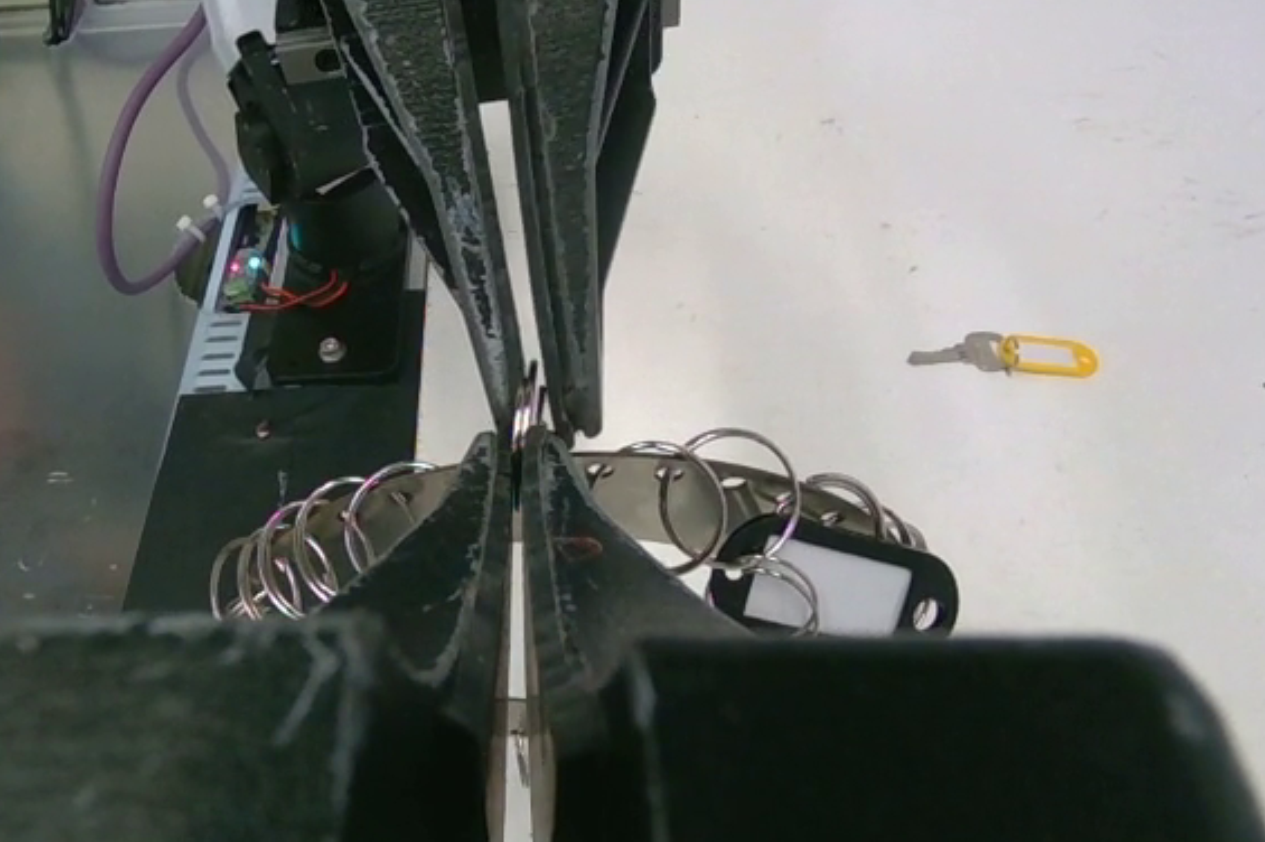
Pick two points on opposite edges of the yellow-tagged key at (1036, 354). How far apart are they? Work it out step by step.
Actual size ≈ 4.9 cm
Endpoints: (1001, 351), (1099, 361)
Size in pixels = √((1099 - 1001)² + (361 - 351)²) = 99 px
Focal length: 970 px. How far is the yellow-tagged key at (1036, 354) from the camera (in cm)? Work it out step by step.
Distance = focal length × actual size / size in pixels = 970 × 4.9 / 99 = 48.0 cm
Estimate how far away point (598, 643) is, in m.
0.072
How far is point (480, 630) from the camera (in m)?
0.076
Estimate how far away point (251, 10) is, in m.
0.442
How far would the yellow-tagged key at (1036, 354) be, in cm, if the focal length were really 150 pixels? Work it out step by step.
Distance = focal length × actual size / size in pixels = 150 × 4.9 / 99 = 7.4 cm
